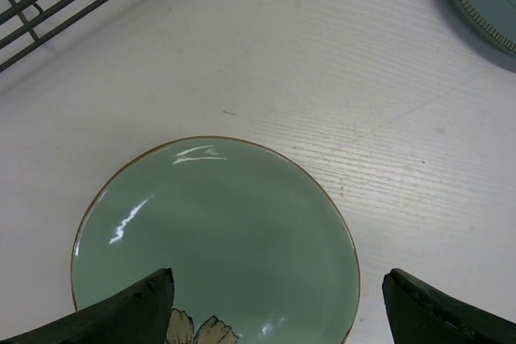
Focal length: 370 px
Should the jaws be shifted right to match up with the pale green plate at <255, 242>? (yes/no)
no
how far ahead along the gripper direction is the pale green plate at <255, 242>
8.2 centimetres more.
